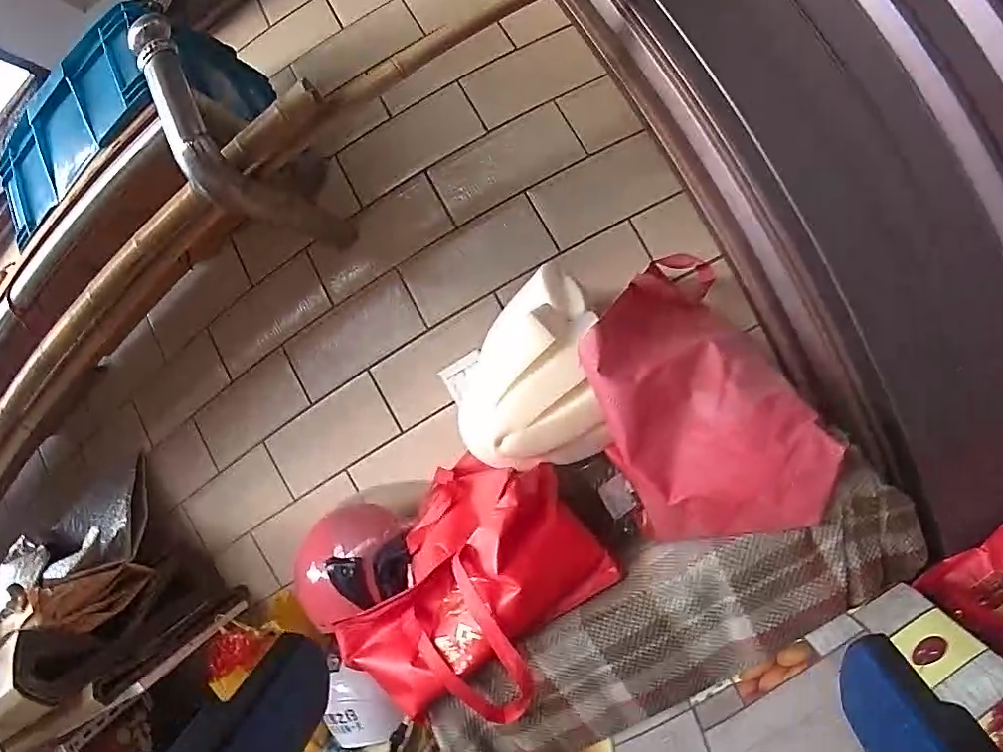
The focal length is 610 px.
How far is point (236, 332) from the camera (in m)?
1.06
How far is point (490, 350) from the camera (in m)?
0.86
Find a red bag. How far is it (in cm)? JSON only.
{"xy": [721, 447], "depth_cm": 71.1}
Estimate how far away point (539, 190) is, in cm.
101.5
